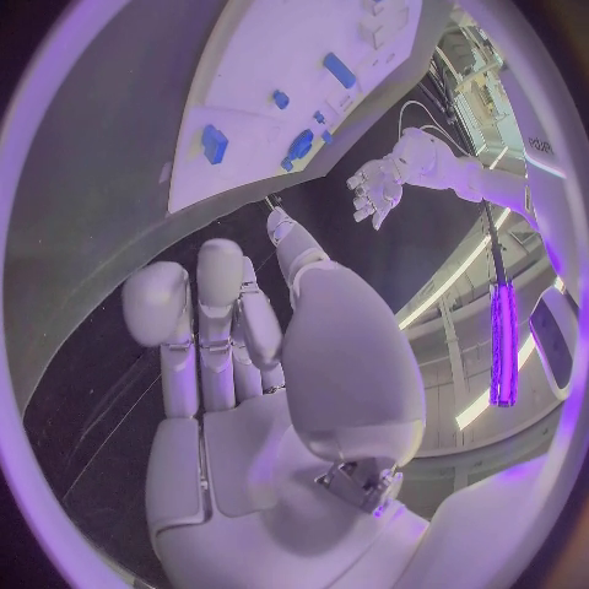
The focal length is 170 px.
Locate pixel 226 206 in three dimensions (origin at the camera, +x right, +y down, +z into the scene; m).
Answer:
(-0.116, -0.129, 0.276)

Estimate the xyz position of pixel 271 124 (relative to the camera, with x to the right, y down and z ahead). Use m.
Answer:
(-0.023, -0.178, 0.173)

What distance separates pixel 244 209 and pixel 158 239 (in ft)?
2.256

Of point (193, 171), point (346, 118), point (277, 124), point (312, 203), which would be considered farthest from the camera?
point (312, 203)

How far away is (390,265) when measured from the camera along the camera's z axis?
1.203m

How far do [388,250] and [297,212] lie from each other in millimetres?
754

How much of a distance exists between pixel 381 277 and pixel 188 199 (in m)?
1.399

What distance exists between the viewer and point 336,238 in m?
1.193

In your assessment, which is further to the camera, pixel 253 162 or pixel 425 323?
pixel 425 323

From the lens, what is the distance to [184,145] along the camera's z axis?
10.5cm

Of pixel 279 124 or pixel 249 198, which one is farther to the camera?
pixel 249 198

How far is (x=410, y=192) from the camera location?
3.167ft

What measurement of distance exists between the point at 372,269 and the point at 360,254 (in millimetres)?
150

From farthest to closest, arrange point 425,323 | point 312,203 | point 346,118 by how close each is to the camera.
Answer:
point 425,323
point 312,203
point 346,118

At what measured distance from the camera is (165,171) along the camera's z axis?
0.112 meters

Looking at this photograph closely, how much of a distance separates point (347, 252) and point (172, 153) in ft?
4.121

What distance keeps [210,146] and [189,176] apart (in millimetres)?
51

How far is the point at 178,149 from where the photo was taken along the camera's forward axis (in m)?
0.102

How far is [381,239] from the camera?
114.4 cm

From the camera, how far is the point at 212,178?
179 millimetres

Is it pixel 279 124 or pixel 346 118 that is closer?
pixel 279 124

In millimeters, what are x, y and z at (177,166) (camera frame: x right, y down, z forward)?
(-105, -96, 116)

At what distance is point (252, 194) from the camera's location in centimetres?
32.4
